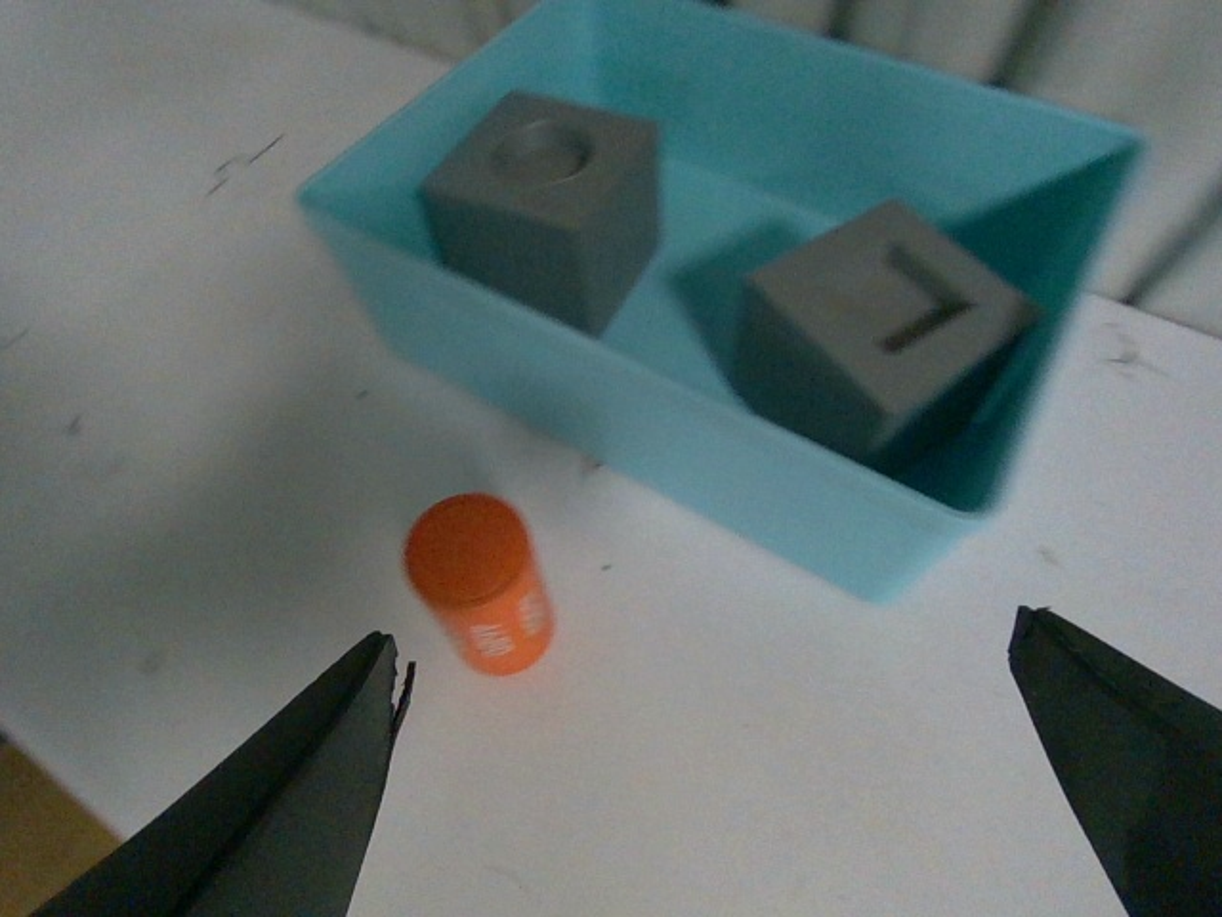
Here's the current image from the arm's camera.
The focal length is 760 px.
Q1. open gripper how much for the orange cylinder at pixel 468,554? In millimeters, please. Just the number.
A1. 40

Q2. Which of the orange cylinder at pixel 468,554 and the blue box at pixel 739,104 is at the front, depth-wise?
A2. orange cylinder

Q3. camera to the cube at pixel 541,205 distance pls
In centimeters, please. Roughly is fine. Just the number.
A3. 36

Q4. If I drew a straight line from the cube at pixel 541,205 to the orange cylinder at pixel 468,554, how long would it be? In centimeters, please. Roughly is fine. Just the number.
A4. 18

